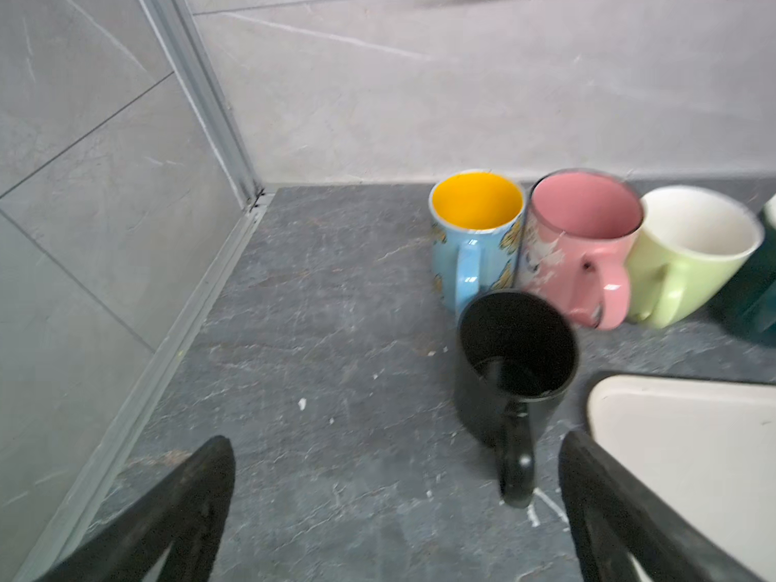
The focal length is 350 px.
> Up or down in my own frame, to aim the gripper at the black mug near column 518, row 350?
down
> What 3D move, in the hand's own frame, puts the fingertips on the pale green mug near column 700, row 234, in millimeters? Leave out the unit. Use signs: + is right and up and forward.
(270, -28, 217)
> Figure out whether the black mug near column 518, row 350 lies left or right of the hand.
right
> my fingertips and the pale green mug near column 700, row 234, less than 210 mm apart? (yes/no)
no
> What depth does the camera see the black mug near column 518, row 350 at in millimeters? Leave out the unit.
303
